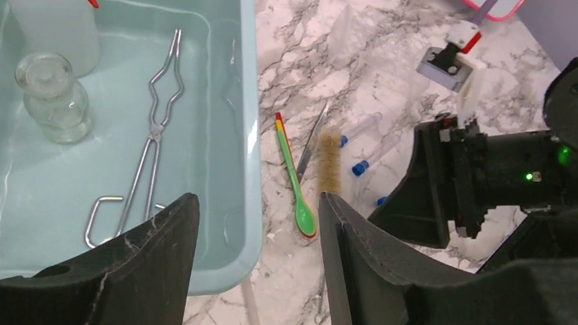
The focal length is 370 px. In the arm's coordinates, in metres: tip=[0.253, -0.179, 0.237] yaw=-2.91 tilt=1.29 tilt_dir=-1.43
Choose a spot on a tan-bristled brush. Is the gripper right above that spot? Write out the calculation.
Tan-bristled brush: at (329, 141)
Spot straight below the gripper: (192, 262)
Offset right in the picture: about 0.135 m
Offset up in the picture: about 0.132 m
Picture right, in the arm's axes = (cos(yaw), sin(yaw)) = (cos(-2.91), sin(-2.91)) = (-0.973, -0.230)
Picture up, in the arm's axes = (-sin(yaw), cos(yaw)) = (0.230, -0.973)
Move = offset right * picture right + offset up * picture up = 0.135 * (-0.973, -0.230) + 0.132 * (0.230, -0.973) = (-0.101, -0.159) m
New position = tip + move = (0.253, -0.179) + (-0.101, -0.159) = (0.152, -0.338) m
Distance to move = sqrt((-0.101)^2 + (-0.159)^2) = 0.188 m
Lined up (within 0.02 m)? 0.188 >= 0.02, so no
